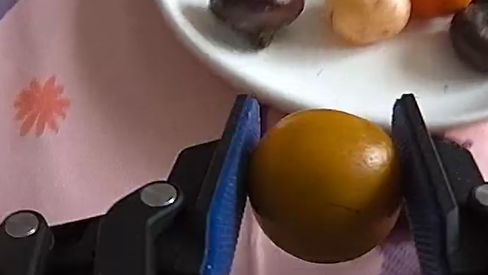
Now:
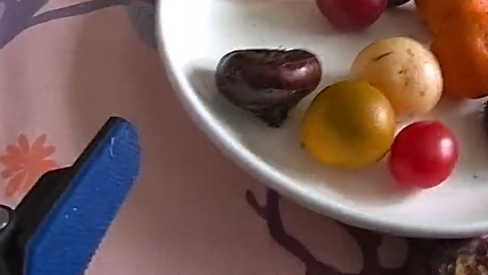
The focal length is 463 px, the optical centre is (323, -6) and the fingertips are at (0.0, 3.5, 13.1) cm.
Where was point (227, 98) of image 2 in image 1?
[219, 23]
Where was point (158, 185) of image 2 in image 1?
[160, 110]
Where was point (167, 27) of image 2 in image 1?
out of view
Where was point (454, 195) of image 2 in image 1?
[427, 103]
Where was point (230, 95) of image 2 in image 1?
[222, 20]
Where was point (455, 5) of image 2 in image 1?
out of view
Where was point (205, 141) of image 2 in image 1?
[200, 66]
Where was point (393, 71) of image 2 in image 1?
out of view
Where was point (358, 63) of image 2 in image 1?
out of view
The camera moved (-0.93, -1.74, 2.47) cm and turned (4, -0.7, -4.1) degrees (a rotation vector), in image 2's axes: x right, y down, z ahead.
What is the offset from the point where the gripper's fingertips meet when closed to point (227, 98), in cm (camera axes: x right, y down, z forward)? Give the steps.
In image 1: (219, 23)
Lens distortion: small
With the camera's turn undone = (219, 23) rotated by (-4, 0.7, 4.1) degrees = (221, 48)
Shift in y = 48 - 98 = -50 px
Pixels from centre = 48 - (-6) = 54 px
Depth = (focal length * move down - pixels from centre * move ahead) / shift = (463 * (-1.74) - 54 * 2.47) / (-50) = (-805.62 - 133.38) / (-50) = -939 / (-50) = 18.8 cm
Right of the camera = (x - centre x) * depth / focal length = (227 - 323) * 18.8 / 463 = -3.9 cm
Down from the camera = (y - centre y) * depth / focal length = (98 - (-6)) * 18.8 / 463 = 4.2 cm
Offset = (right, down, depth) - fingertips = (-3.9, 4.2, 18.8) - (0.0, 3.5, 13.1) = (-3.9, 0.7, 5.7) cm
Between the fingers? no
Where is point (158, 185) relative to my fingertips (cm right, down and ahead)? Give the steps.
In image 1: (160, 110)
Lens distortion: too large to triangulate
Estimated depth: about 17.2 cm
Right of the camera: about -6.8 cm
Down from the camera: about 7.9 cm
Offset = (right, down, depth) - fingertips = (-6.8, 7.9, 17.2) - (0.0, 3.5, 13.1) = (-6.8, 4.4, 4.1) cm
Between the fingers? no
